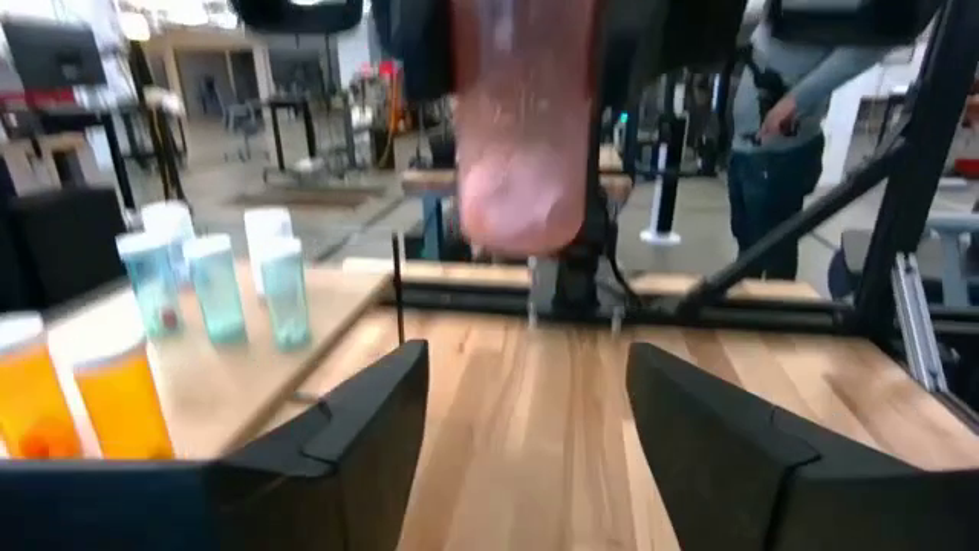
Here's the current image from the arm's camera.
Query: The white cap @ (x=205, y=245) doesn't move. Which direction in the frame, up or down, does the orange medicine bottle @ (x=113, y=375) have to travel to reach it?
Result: Up.
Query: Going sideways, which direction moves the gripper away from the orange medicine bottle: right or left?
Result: Right.
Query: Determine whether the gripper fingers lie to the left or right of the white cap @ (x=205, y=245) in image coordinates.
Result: Right.
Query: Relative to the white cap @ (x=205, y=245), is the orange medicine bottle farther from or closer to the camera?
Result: Closer.
